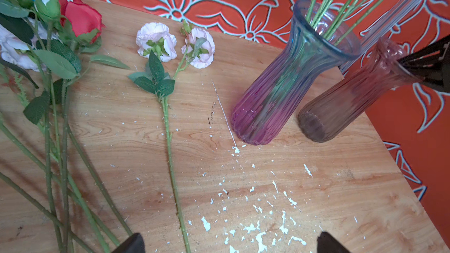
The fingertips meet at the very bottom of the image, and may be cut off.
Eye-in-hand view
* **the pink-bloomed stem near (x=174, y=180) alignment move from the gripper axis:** 9 centimetres left / 9 centimetres down
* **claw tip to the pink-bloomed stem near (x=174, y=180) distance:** 21 centimetres
